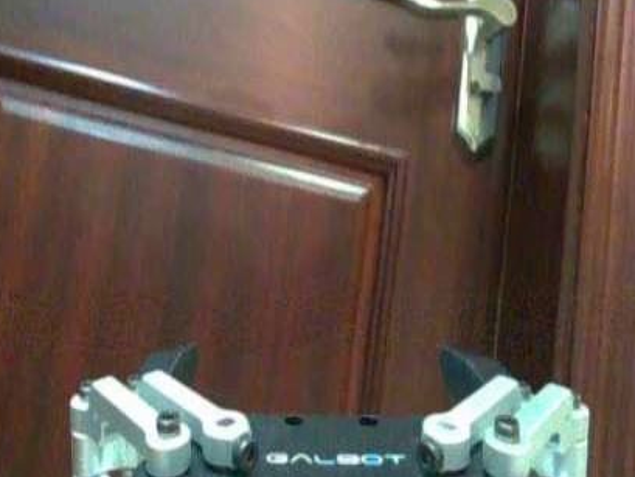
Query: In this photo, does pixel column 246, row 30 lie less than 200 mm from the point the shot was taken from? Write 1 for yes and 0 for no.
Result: 0
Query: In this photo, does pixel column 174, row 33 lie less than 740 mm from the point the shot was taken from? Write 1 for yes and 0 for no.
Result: 1
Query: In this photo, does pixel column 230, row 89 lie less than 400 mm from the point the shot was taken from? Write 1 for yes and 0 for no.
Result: 0
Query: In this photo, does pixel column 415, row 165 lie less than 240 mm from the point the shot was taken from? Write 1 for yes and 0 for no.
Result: 0
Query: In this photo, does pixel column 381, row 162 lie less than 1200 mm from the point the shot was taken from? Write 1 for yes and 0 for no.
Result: 1
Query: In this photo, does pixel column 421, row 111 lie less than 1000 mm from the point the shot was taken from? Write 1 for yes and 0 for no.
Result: 1
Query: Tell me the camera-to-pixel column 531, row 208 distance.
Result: 494 mm
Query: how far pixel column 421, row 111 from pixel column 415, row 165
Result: 44 mm
